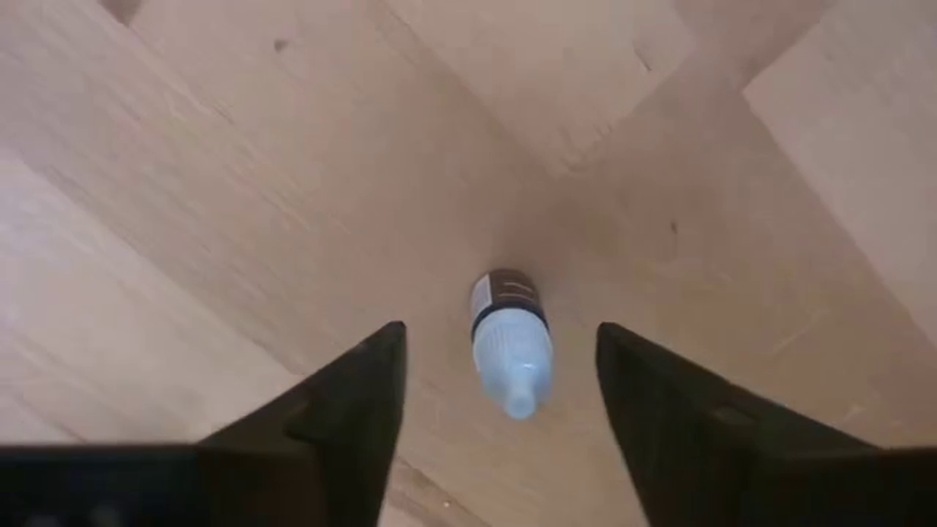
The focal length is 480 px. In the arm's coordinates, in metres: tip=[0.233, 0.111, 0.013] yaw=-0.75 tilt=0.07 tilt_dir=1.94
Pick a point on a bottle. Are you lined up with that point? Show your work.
Bottle: at (513, 346)
Going straight down, the gripper lands at: (514, 346)
Offset right in the image ≈ -0.001 m
Offset up in the image ≈ 0.006 m
Image right, in the arm's axes = (cos(yaw), sin(yaw)) = (cos(-0.75), sin(-0.75)) = (0.732, -0.682)
Image up, in the arm's axes = (-sin(yaw), cos(yaw)) = (0.682, 0.732)
Move = offset right × image right + offset up × image up = -0.001 × (0.732, -0.682) + 0.006 × (0.682, 0.732) = (0.003, 0.005) m
Target = tip + move = (0.233, 0.111) + (0.003, 0.005) = (0.236, 0.116) m
Length of the move = √(0.003² + 0.005²) = 0.006 m
Lined up (within 0.02 m)? 0.006 < 0.02, so yes
